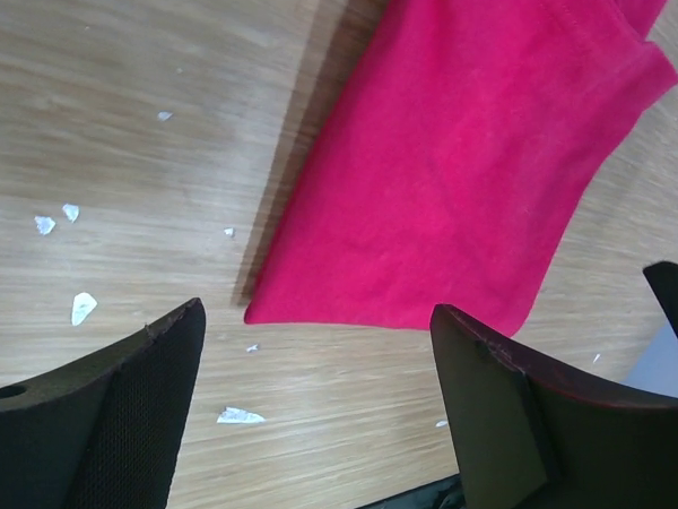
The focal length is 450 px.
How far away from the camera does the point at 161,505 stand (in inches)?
4.19

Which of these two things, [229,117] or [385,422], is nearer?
[229,117]

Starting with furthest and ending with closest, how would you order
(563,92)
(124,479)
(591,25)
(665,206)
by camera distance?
(665,206)
(563,92)
(591,25)
(124,479)

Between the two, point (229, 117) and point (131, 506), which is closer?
point (131, 506)

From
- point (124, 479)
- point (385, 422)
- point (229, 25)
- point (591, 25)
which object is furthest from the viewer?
point (385, 422)

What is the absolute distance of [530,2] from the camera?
0.205 m

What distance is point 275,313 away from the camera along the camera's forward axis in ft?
0.739

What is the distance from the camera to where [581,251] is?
0.407 meters

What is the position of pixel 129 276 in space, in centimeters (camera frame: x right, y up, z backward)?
(-9.2, -1.0, -19.3)

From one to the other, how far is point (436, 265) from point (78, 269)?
188mm

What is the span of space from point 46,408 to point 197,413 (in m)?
0.205

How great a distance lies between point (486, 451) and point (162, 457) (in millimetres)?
77

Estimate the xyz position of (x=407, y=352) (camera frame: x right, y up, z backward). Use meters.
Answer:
(0.051, -0.074, -0.335)

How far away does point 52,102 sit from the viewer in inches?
5.89

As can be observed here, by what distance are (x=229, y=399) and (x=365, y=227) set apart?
132 millimetres

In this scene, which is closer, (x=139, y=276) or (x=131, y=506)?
(x=131, y=506)

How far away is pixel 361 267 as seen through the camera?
0.762 ft

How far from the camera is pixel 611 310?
51.8 cm

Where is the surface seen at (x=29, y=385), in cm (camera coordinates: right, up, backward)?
(-5.7, -2.4, -7.9)

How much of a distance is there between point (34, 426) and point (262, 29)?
162mm

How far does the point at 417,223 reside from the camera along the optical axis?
243 millimetres

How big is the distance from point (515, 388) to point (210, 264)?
0.160 meters

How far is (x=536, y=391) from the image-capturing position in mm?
79
